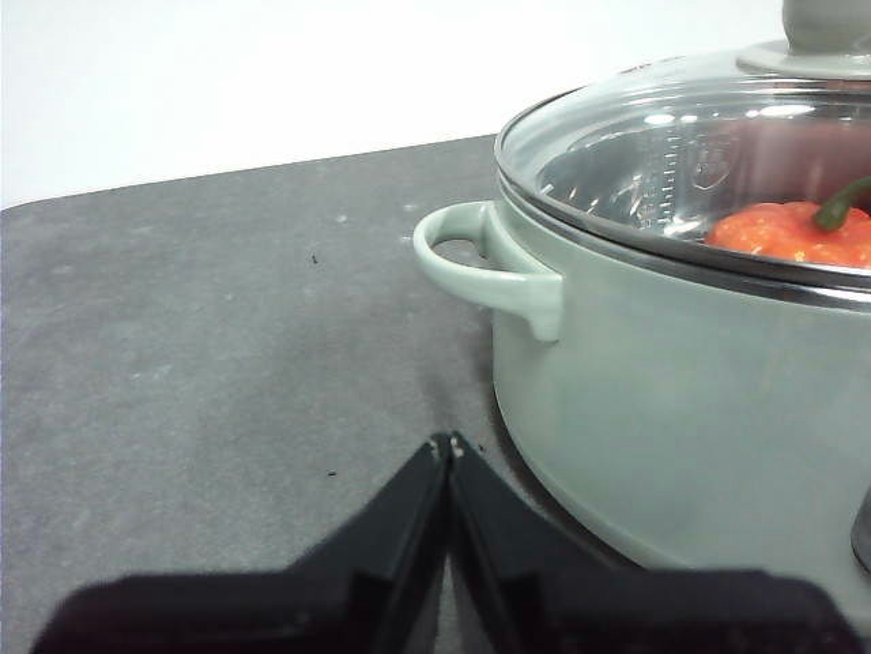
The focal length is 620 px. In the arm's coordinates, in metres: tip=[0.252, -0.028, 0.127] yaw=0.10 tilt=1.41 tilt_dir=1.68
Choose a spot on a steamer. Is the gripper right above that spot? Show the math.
Steamer: at (679, 436)
Spot straight below the gripper: below the image
Gap right in the image ≈ 0.066 m
Gap up in the image ≈ 0.041 m
Image right, in the arm's axes = (cos(yaw), sin(yaw)) = (cos(0.10), sin(0.10)) = (0.995, 0.100)
Image up, in the arm's axes = (-sin(yaw), cos(yaw)) = (-0.100, 0.995)
Move = gap right × image right + gap up × image up = 0.066 × (0.995, 0.100) + 0.041 × (-0.100, 0.995) = (0.062, 0.047) m
Target = tip + move = (0.252, -0.028) + (0.062, 0.047) = (0.314, 0.019) m
Distance to move = √(0.062² + 0.047²) = 0.078 m
Lined up (within 0.02 m)? 0.078 ≥ 0.02, so no
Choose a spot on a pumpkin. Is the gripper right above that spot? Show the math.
Pumpkin: at (796, 232)
Spot straight below the gripper: below the image
Gap right in the image ≈ 0.141 m
Gap up in the image ≈ 0.136 m
Image right, in the arm's axes = (cos(yaw), sin(yaw)) = (cos(0.10), sin(0.10)) = (0.995, 0.100)
Image up, in the arm's axes = (-sin(yaw), cos(yaw)) = (-0.100, 0.995)
Move = gap right × image right + gap up × image up = 0.141 × (0.995, 0.100) + 0.136 × (-0.100, 0.995) = (0.127, 0.149) m
Target = tip + move = (0.252, -0.028) + (0.127, 0.149) = (0.379, 0.121) m
Distance to move = √(0.127² + 0.149²) = 0.196 m
Lined up (within 0.02 m)? 0.196 ≥ 0.02, so no
